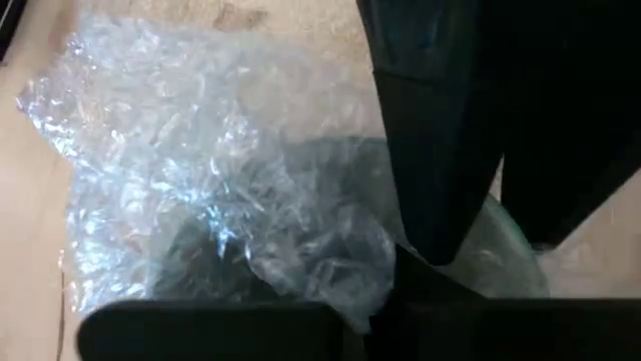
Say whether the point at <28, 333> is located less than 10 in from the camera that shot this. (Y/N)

Y

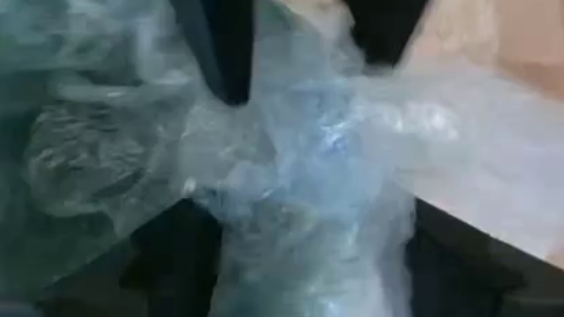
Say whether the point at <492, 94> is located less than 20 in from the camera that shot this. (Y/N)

Y

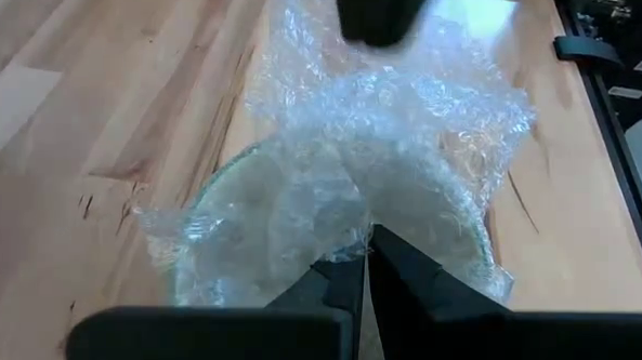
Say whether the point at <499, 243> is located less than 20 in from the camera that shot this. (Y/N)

Y

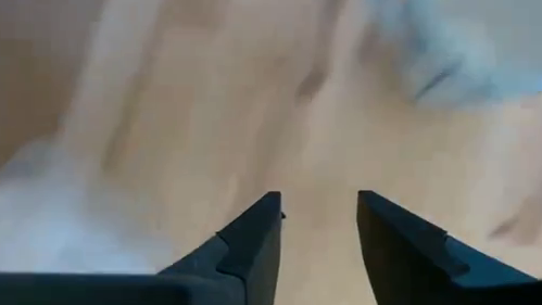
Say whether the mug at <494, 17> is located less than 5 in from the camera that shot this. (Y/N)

N

